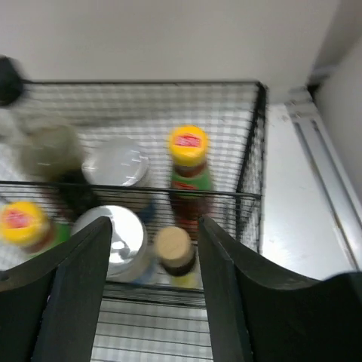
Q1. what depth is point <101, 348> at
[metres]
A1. In camera coordinates, point <101, 348> has a depth of 0.361 metres.

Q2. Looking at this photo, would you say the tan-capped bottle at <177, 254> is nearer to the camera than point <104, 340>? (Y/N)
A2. Y.

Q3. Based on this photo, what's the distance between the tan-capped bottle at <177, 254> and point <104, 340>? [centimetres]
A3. The estimated distance from point <104, 340> to the tan-capped bottle at <177, 254> is 21.7 centimetres.

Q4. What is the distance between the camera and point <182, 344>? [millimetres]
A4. The camera is separated from point <182, 344> by 361 millimetres.

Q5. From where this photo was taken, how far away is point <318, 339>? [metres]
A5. The depth of point <318, 339> is 0.041 metres.

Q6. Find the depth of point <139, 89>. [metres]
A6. The range from the camera to point <139, 89> is 0.504 metres.

